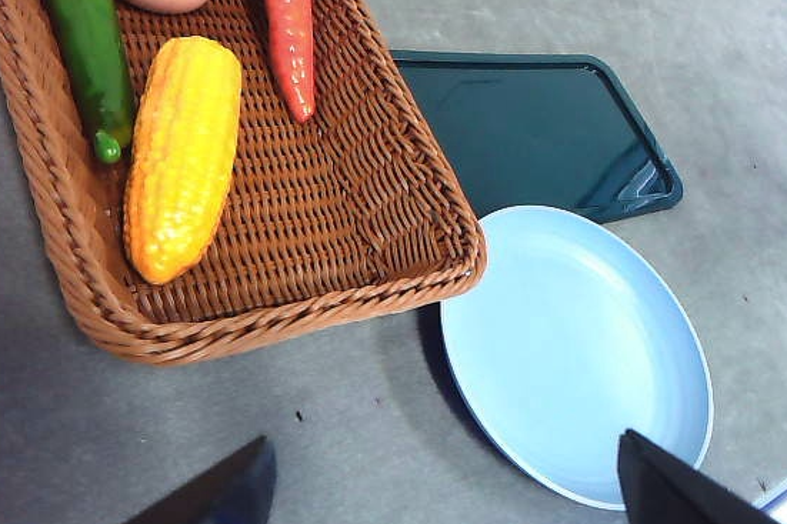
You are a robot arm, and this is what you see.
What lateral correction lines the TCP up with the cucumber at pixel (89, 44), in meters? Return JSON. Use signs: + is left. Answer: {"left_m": 0.18}
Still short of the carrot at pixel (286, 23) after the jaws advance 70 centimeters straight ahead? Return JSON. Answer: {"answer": false}
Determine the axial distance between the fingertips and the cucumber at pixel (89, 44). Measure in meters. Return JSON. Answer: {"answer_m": 0.24}
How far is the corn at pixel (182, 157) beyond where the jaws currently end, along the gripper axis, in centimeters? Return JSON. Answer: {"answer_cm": 19}
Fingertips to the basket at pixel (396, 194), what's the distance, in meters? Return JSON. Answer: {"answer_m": 0.26}
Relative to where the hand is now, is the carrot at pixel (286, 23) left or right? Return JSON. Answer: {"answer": "left"}
